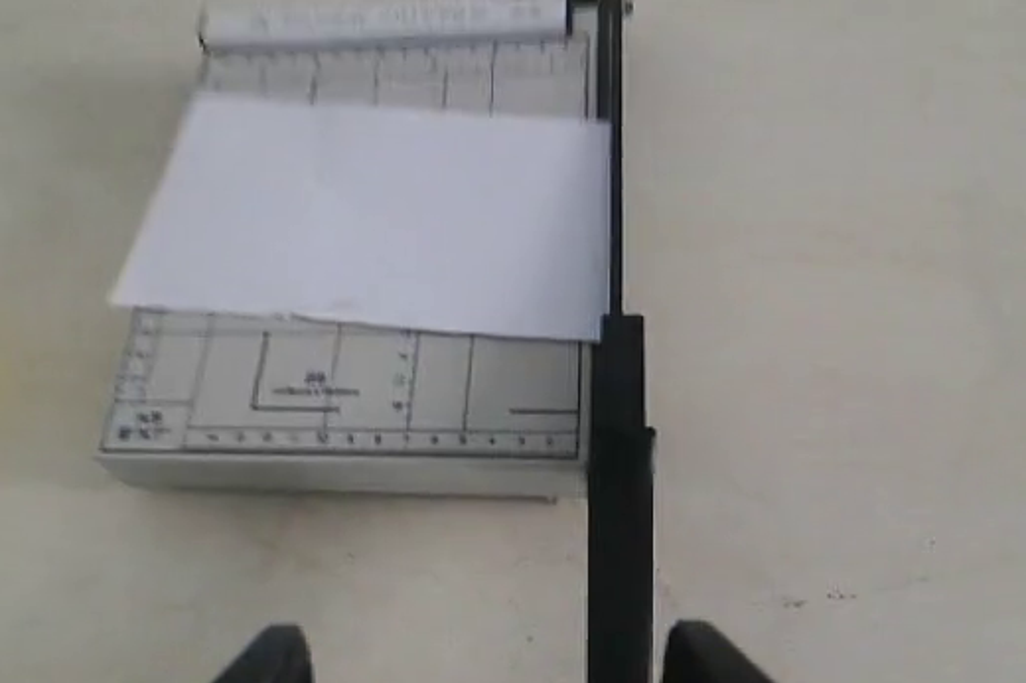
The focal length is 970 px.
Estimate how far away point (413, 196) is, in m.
0.387
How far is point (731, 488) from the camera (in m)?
0.360
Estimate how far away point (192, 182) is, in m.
0.402
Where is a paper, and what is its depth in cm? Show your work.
Location: (442, 222)
Edges: (154, 199), (608, 233)
Apparent size = sqrt((608 - 154)**2 + (233 - 199)**2) = 455 px
Actual size ~ 18.6 cm
Distance from the camera = focal length * actual size / apparent size = 970 * 18.6 / 455 = 39.7 cm
